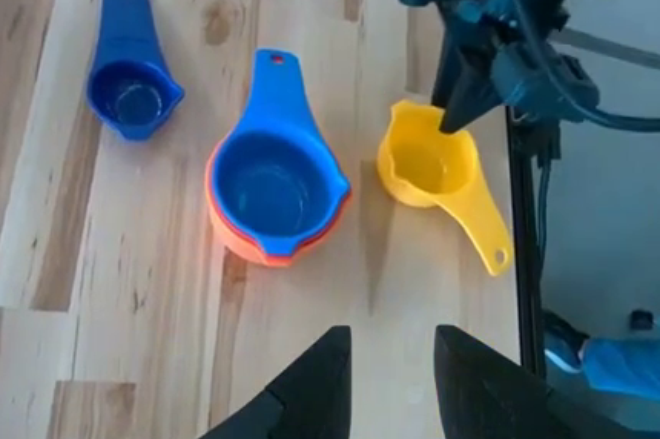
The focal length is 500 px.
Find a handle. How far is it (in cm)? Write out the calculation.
Position in the image: (470, 206)
Edge pixels: (459, 191), (512, 260)
Span in pixels = sqrt((512 - 459)**2 + (260 - 191)**2) = 87 px
True span ~ 6.7 cm
Depth = focal length * true span / span in pixels = 500 * 6.7 / 87 = 38.5 cm
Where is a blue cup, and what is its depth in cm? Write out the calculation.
Position in the image: (132, 89)
Edge pixels: (89, 74), (159, 49)
Span in pixels = sqrt((159 - 89)**2 + (74 - 49)**2) = 74 px
True span ~ 4.9 cm
Depth = focal length * true span / span in pixels = 500 * 4.9 / 74 = 33.1 cm
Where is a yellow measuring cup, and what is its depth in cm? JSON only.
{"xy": [430, 169], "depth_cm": 38.7}
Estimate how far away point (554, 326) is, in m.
1.363
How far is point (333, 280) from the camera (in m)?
0.355
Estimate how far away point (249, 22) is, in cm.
38.5
